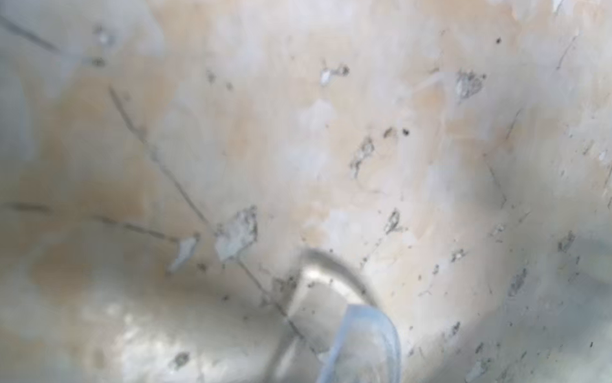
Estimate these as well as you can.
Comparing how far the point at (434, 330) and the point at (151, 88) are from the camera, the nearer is the point at (151, 88).
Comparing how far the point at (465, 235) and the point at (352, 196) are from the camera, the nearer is the point at (352, 196).
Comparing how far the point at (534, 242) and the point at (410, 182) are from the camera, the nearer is the point at (410, 182).
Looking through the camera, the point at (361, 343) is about 10.9 centimeters away.
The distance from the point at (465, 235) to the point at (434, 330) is 3.0 centimeters.
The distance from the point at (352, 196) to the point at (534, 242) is 11.6 centimeters.
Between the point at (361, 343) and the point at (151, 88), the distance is 7.7 centimeters.
